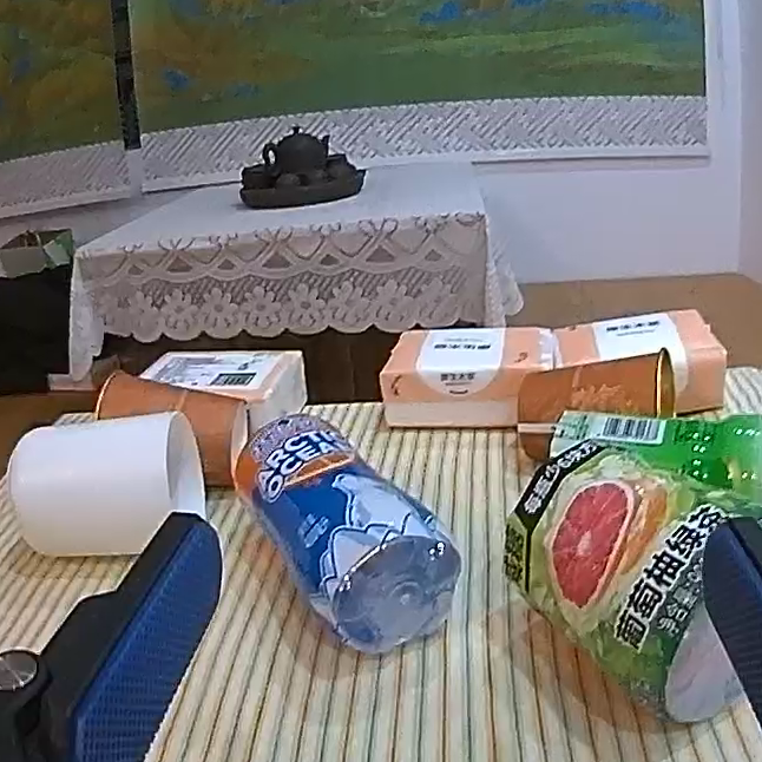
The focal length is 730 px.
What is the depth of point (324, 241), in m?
1.141
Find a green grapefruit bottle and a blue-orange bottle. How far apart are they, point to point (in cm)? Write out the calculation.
Green grapefruit bottle: at (639, 560), depth ~ 23.1 cm
Blue-orange bottle: at (345, 531), depth ~ 27.7 cm
Offset in the image plane ~ 10.6 cm
Depth offset = 27.7 - 23.1 = 4.6 cm
Distance = sqrt(offset in the image plane**2 + depth offset**2) = sqrt(10.6**2 + 4.6**2) = 11.6 cm
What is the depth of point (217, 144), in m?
1.781
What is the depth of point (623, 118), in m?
1.781
